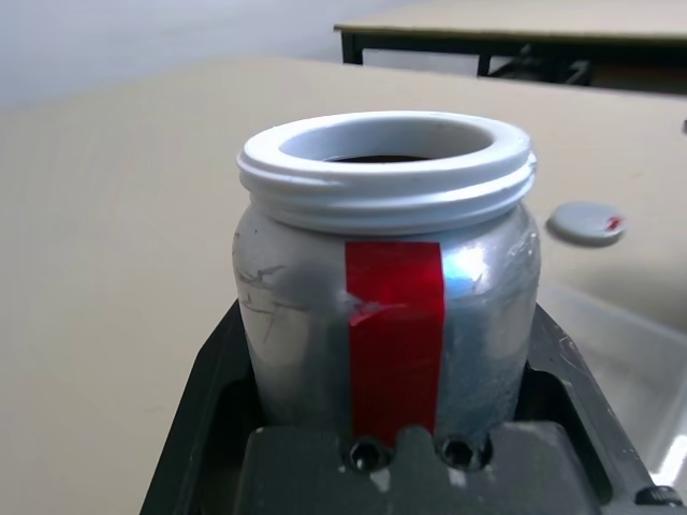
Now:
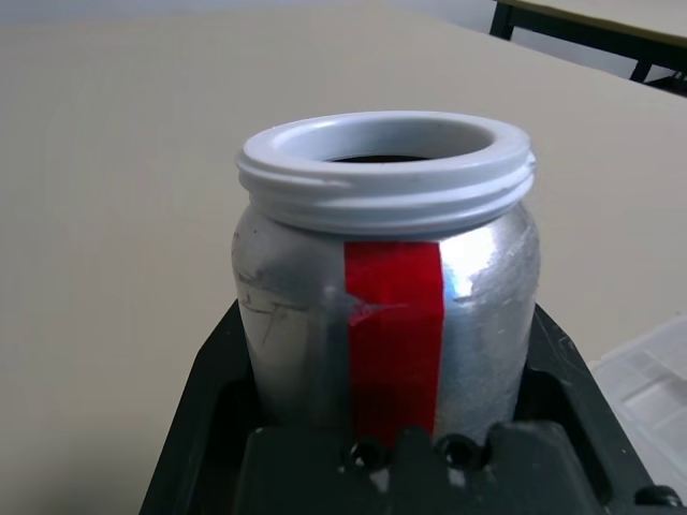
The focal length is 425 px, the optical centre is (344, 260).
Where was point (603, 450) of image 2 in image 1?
on the gripper
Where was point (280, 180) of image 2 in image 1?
moved
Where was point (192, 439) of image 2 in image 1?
on the gripper
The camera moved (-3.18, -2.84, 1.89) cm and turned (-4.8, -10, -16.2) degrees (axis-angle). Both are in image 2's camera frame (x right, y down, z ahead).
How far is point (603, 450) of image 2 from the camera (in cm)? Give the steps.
Match in image 1: it moves with the camera, so can't triangulate
Estimated depth ≈ 6.5 cm
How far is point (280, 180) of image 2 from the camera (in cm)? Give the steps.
Match in image 1: it moved, so can't triangulate
Estimated depth ≈ 6.7 cm
